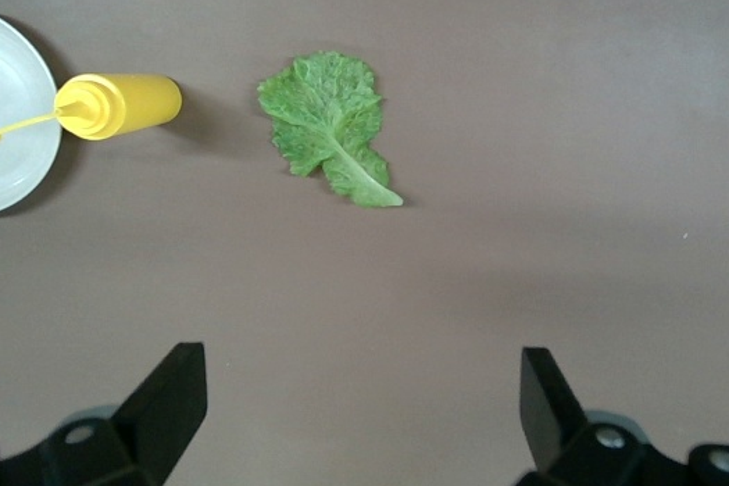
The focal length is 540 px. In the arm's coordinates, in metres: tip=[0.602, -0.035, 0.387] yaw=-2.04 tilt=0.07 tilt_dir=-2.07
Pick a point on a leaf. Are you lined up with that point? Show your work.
Leaf: at (321, 102)
Where the gripper would land: (364, 181)
Gap right in the image: about -0.039 m
Gap up in the image: about 0.077 m
Image right, in the arm's axes = (cos(yaw), sin(yaw)) = (cos(-2.04), sin(-2.04)) = (-0.452, -0.892)
Image up, in the arm's axes = (-sin(yaw), cos(yaw)) = (0.892, -0.452)
Move = gap right * image right + gap up * image up = -0.039 * (-0.452, -0.892) + 0.077 * (0.892, -0.452) = (0.086, 0.000) m
Target = tip + move = (0.602, -0.035) + (0.086, 0.000) = (0.688, -0.035) m
Distance to move = sqrt(0.086^2 + 0.000^2) = 0.086 m
Lined up (within 0.02 m)? 0.086 >= 0.02, so no
